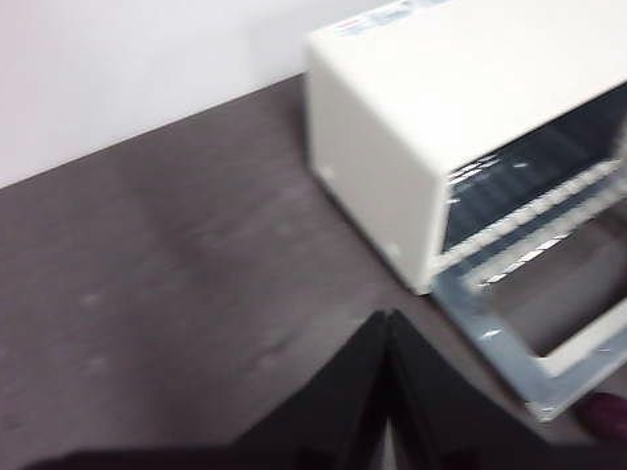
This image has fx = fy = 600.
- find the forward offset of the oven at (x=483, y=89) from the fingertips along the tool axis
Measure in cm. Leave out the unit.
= 39.6
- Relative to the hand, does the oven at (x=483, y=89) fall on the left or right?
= right
